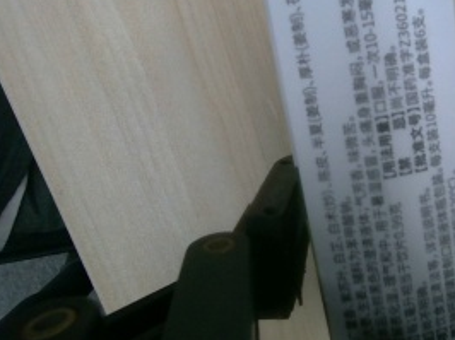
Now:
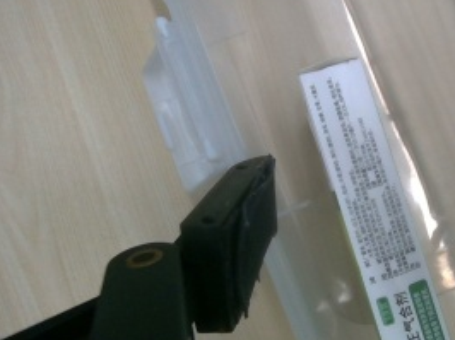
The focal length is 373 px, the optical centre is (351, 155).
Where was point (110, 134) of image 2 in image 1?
out of view
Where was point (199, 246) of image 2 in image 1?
on the gripper
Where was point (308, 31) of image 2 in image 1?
out of view
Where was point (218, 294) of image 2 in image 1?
on the gripper
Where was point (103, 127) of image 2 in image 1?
out of view
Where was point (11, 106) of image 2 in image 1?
out of view
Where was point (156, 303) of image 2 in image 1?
on the gripper
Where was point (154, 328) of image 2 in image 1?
on the gripper
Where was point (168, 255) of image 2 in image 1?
on the gripper
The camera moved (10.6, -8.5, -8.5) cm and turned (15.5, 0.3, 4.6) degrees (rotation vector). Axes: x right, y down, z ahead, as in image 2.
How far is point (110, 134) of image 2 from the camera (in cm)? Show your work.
Match in image 1: out of view, so can't triangulate
Depth by eye ≈ 24.0 cm
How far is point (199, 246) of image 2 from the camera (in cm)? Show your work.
Match in image 1: it moves with the camera, so can't triangulate
Depth by eye ≈ 7.1 cm
